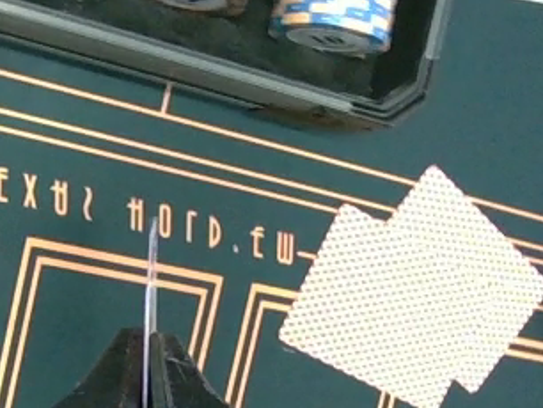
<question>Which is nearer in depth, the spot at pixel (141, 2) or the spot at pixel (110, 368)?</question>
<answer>spot at pixel (110, 368)</answer>
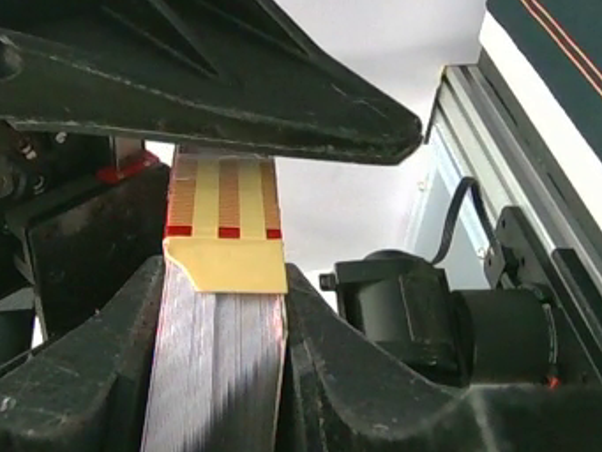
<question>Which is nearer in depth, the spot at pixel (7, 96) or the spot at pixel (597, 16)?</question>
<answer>spot at pixel (7, 96)</answer>
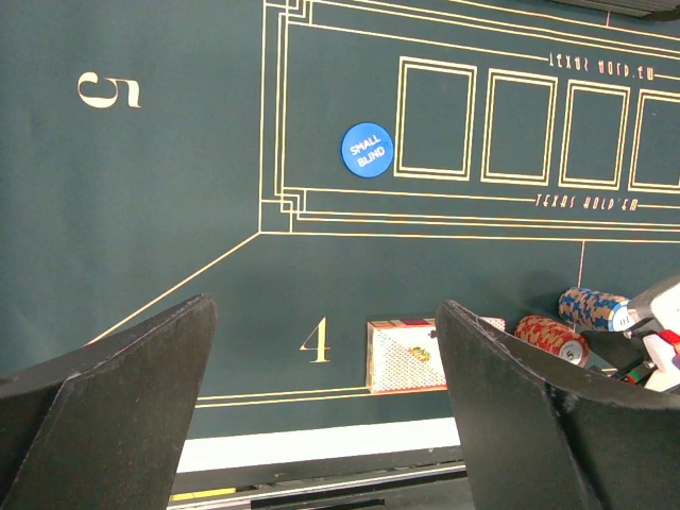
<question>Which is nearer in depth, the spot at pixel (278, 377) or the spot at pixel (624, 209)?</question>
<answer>spot at pixel (278, 377)</answer>
